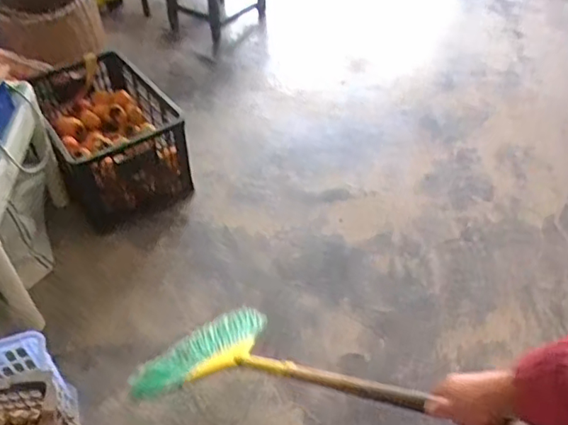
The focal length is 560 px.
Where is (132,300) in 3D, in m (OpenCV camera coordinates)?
(-0.397, 0.231, 1.453)

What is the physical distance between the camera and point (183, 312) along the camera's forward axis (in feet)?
4.882

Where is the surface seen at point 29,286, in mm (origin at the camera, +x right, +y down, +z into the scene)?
(-704, 206, 1539)

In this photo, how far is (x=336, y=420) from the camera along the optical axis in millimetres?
1268

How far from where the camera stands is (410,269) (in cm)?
155.4

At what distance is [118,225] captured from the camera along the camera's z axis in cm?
161.9

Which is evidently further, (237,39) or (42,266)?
(237,39)

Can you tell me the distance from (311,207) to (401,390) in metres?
1.081

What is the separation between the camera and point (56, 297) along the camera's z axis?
1.481 meters

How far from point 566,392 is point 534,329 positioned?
1050 mm

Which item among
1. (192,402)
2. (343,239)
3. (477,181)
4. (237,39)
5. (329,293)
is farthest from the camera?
(237,39)

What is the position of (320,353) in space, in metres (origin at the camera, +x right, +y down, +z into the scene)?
(0.093, 0.357, 1.410)

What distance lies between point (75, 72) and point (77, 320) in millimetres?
858

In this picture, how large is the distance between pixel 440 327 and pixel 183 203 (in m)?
0.836

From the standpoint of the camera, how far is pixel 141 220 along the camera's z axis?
163.6 centimetres

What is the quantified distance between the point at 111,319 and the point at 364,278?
2.212 feet

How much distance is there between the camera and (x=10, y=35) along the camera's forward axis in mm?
1980

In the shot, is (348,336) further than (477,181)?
No

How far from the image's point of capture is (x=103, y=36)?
7.447 feet

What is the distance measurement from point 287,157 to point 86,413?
3.165 feet

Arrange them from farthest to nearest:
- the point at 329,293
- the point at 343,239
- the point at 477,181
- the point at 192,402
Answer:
1. the point at 477,181
2. the point at 343,239
3. the point at 329,293
4. the point at 192,402

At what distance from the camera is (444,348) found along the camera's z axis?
141.2 cm

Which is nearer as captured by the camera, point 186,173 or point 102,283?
point 102,283
